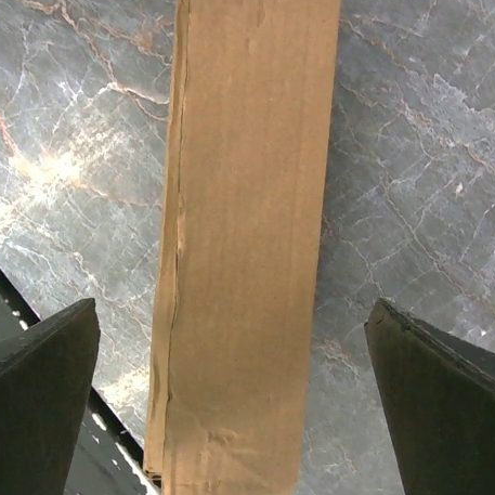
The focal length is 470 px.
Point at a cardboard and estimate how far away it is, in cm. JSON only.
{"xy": [253, 63], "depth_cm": 13.8}
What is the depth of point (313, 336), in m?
0.26
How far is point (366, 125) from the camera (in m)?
0.24
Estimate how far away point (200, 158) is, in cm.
13.5
